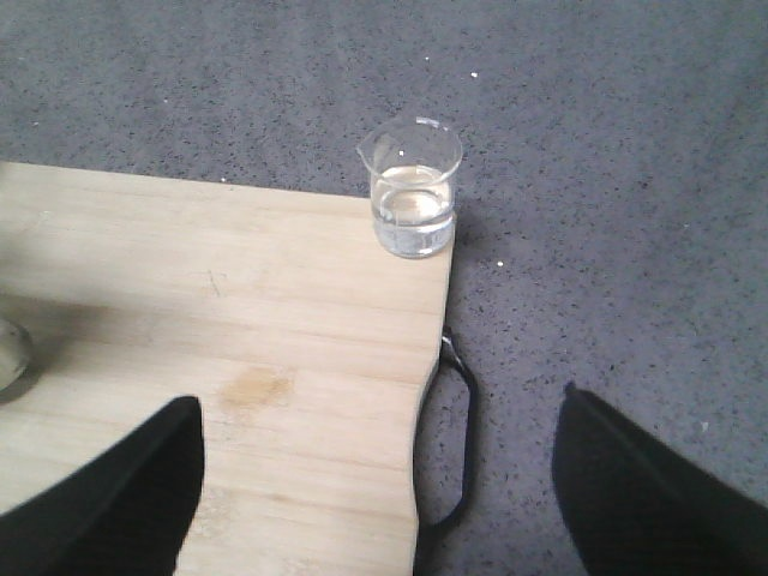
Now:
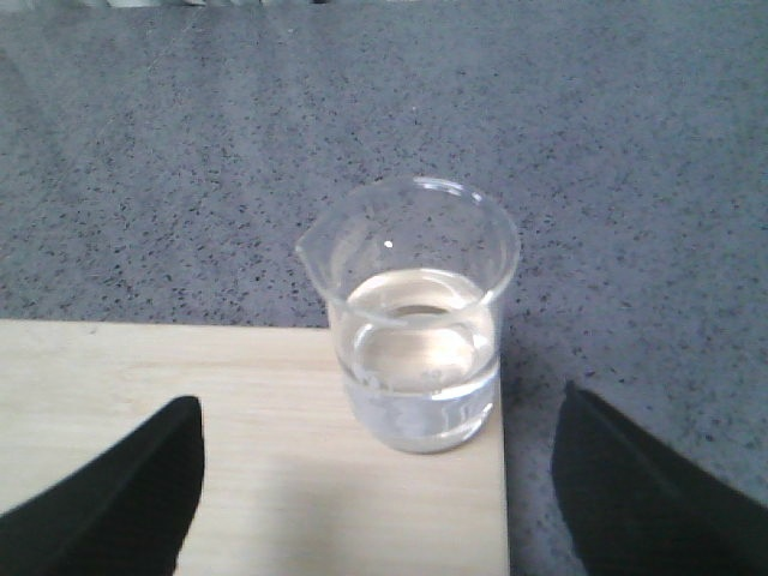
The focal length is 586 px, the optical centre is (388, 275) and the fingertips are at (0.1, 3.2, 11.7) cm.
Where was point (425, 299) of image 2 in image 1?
[418, 180]
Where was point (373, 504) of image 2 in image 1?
[385, 278]
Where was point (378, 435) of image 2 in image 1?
[388, 249]
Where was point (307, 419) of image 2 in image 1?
[352, 240]
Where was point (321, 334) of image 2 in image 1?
[359, 199]
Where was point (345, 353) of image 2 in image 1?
[376, 202]
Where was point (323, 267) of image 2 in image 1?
[370, 158]
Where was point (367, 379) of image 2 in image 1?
[386, 216]
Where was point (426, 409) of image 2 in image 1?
[414, 236]
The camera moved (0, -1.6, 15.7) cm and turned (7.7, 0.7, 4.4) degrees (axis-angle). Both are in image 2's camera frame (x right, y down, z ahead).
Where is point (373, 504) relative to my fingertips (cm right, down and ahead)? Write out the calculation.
In image 1: (385, 278)
Lens distortion: small
Without the rotation = (385, 278) rotated by (-7.7, -0.7, -4.4) degrees = (381, 358)
Disparity in y = 358 - 504 = -146 px
Pixels from centre = 358 - 275 = 83 px
Depth = (focal length × move down - pixels from centre × move ahead) / disparity = (586 × (-1.6) - 83 × 15.7) / (-146) = (-937.6 - 1303.1) / (-146) = -2240.7 / (-146) = 15.3 cm
Right of the camera = (x - centre x) × depth / focal length = (373 - 388) × 15.3 / 586 = -0.4 cm
Down from the camera = (y - centre y) × depth / focal length = (504 - 275) × 15.3 / 586 = 6.0 cm
From the fingertips = (right, down, depth) - fingertips = (-0.4, 6.0, 15.3) - (0.1, 3.2, 11.7) = (-0.5, 2.8, 3.6) cm
Between the fingers? no
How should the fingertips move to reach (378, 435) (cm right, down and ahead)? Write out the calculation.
In image 1: (388, 249)
Lens distortion: small
Without the rotation = (388, 249) rotated by (-7.7, -0.7, -4.4) degrees = (382, 328)
Disparity in y = 328 - 435 = -107 px
Pixels from centre = 328 - 275 = 53 px
Depth = (focal length × move down - pixels from centre × move ahead) / disparity = (586 × (-1.6) - 53 × 15.7) / (-107) = (-937.6 - 832.1) / (-107) = -1769.7 / (-107) = 16.5 cm
Right of the camera = (x - centre x) × depth / focal length = (378 - 388) × 16.5 / 586 = -0.3 cm
Down from the camera = (y - centre y) × depth / focal length = (435 - 275) × 16.5 / 586 = 4.5 cm
From the fingertips = (right, down, depth) - fingertips = (-0.3, 4.5, 16.5) - (0.1, 3.2, 11.7) = (-0.4, 1.3, 4.8) cm
Between the fingers? no
